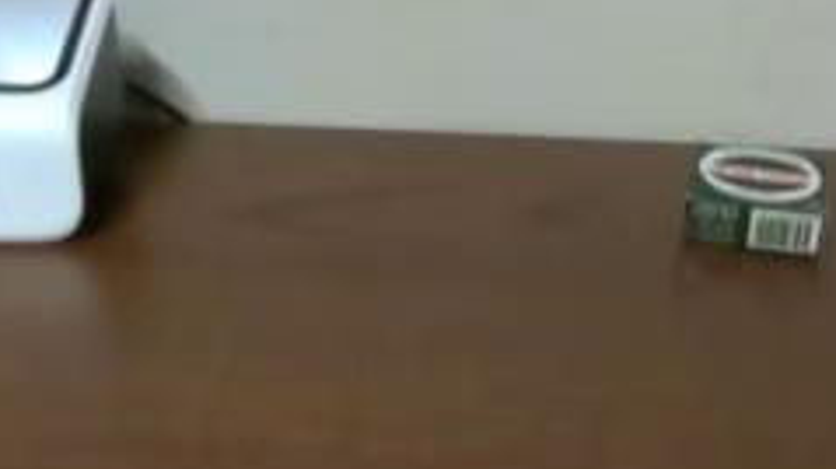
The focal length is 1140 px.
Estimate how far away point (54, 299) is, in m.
0.462
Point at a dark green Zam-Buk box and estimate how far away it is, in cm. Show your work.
Location: (757, 208)
Endpoints: (692, 191), (827, 208)
Apparent size = √((827 - 692)² + (208 - 191)²) = 136 px
Actual size ≈ 6.0 cm
Distance = focal length · actual size / apparent size = 1140 · 6.0 / 136 = 50.3 cm
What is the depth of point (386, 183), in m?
0.565
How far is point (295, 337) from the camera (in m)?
0.444
